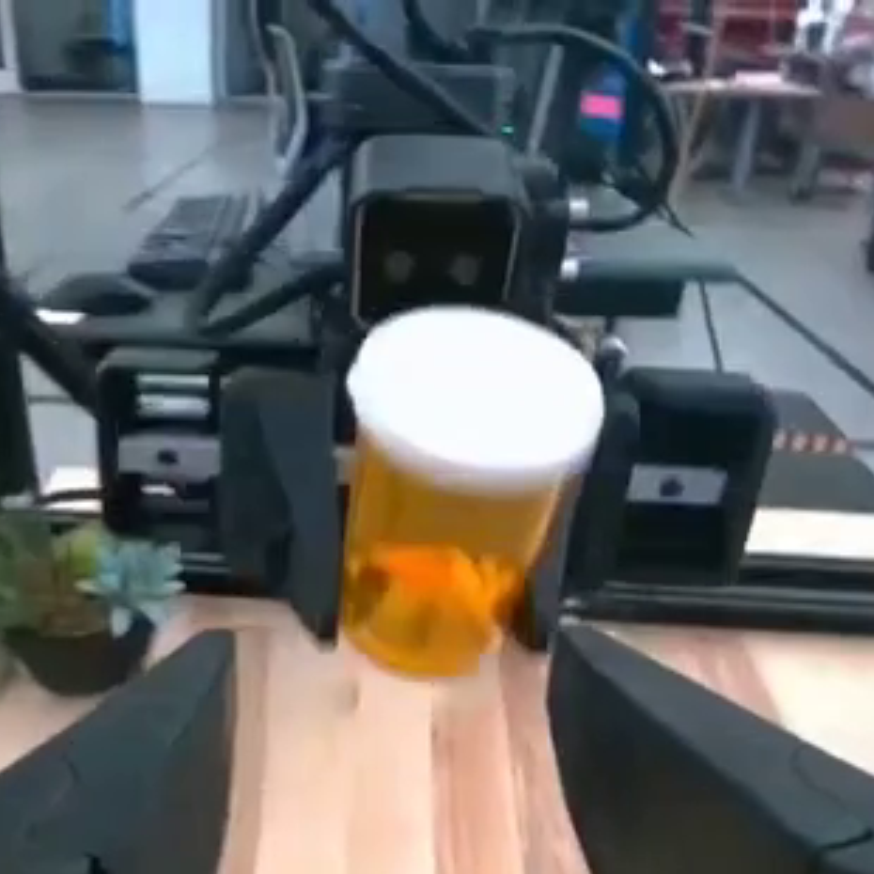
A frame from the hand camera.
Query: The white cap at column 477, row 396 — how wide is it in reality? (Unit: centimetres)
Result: About 4.6cm.
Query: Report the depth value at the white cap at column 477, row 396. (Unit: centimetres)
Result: Roughly 16.5cm from the viewpoint.
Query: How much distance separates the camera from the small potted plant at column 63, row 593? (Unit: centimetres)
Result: Its depth is about 50.5cm.
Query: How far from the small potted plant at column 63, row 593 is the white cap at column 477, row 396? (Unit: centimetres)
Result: About 38.4cm.
